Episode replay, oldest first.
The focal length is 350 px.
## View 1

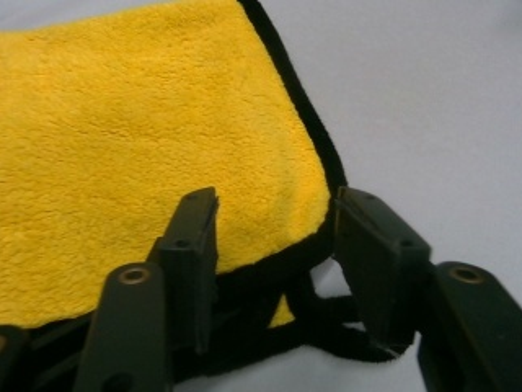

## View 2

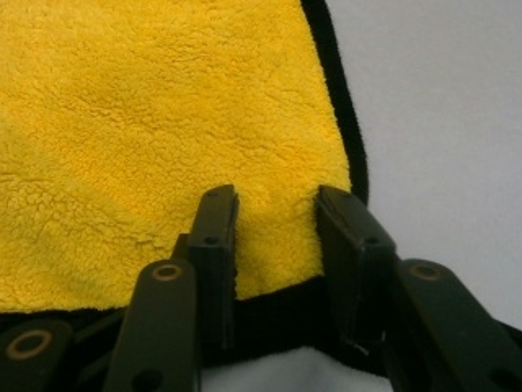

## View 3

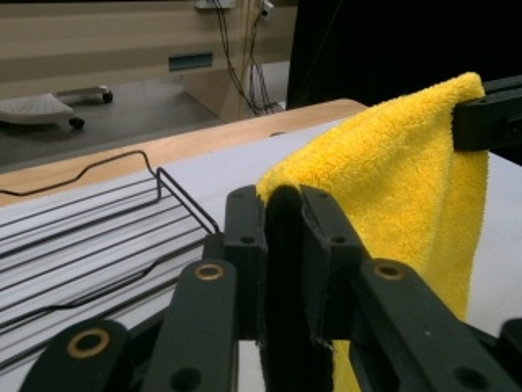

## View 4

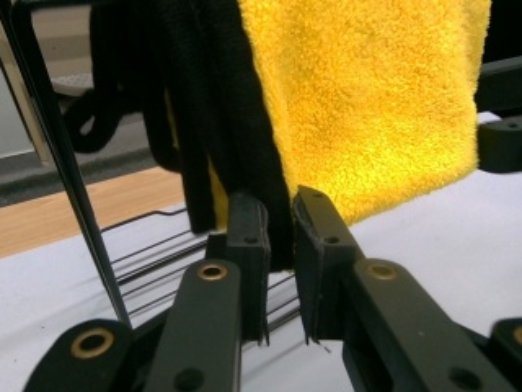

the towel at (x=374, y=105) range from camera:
14.0 centimetres.
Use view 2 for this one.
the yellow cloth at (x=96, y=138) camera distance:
10.4 centimetres.
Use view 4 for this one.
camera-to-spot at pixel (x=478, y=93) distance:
18.0 centimetres.
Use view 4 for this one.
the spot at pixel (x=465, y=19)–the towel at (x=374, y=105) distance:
5.5 centimetres.
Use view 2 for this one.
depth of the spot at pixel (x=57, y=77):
11.4 centimetres.
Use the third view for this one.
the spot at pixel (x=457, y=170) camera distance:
16.8 centimetres.
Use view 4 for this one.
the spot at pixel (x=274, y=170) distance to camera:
9.5 centimetres.
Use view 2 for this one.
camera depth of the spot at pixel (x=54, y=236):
9.0 centimetres.
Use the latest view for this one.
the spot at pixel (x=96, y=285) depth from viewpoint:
31.1 centimetres.
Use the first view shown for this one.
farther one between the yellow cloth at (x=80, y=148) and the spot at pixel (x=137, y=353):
The yellow cloth at (x=80, y=148).
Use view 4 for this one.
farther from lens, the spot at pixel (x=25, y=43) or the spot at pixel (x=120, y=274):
The spot at pixel (x=120, y=274).
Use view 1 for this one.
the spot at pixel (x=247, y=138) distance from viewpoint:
14.7 centimetres.
